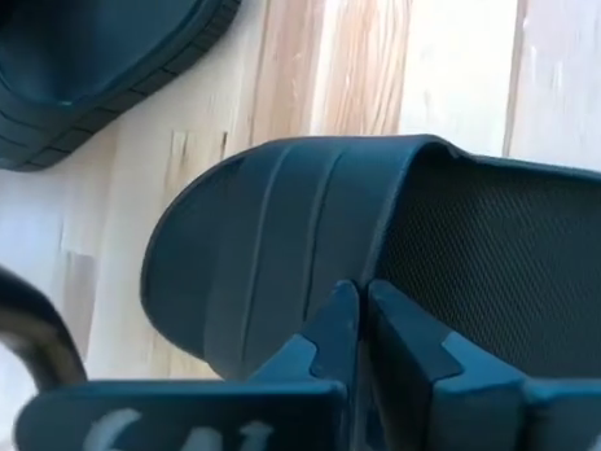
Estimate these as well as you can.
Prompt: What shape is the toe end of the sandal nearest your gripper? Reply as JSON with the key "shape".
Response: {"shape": "rounded"}

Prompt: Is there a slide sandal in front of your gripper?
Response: Yes, a dark slide sandal is right in front of the gripper.

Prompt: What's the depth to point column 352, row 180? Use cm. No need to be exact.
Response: 13 cm

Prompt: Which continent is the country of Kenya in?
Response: Kenya is in Africa.

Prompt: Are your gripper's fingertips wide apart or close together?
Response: Close together

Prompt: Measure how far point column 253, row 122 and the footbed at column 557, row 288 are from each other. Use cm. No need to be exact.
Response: 16 cm

